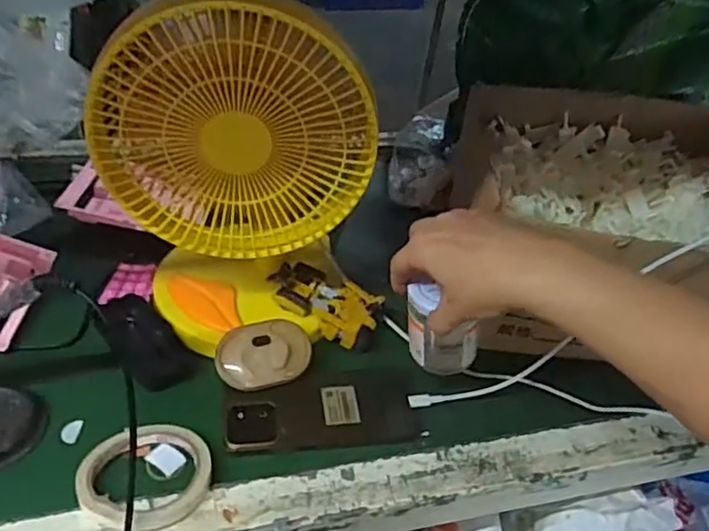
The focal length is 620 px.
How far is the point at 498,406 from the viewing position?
587 mm

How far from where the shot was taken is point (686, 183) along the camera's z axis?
2.161 ft

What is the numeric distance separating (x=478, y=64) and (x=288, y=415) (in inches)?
20.22

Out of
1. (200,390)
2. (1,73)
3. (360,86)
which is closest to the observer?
(360,86)

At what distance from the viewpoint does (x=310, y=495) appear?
1.603 feet

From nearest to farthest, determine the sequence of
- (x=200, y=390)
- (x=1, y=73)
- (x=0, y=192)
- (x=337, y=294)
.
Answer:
(x=200, y=390), (x=337, y=294), (x=0, y=192), (x=1, y=73)

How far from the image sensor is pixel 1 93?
0.834 meters

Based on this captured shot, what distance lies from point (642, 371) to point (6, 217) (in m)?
0.651

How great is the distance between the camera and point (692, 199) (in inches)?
25.77

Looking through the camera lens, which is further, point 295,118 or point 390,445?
point 390,445

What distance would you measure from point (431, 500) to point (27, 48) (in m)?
0.865

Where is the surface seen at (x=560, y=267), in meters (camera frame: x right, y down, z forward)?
(0.129, 0.001, 0.387)

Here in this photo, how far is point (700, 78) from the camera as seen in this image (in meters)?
0.737

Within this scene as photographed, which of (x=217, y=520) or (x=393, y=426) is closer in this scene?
(x=217, y=520)

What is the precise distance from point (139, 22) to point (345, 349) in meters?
0.343

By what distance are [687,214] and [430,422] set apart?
348 millimetres

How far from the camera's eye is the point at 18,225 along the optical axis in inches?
27.08

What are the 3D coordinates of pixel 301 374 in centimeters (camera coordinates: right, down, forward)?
(-4.9, 10.1, 57.6)

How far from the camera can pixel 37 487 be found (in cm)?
48.5

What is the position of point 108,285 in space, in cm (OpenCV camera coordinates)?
(-25.6, 2.1, 64.6)

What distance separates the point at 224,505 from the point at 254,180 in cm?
25.6

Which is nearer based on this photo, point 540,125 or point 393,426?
point 393,426

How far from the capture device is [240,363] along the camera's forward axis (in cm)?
56.2
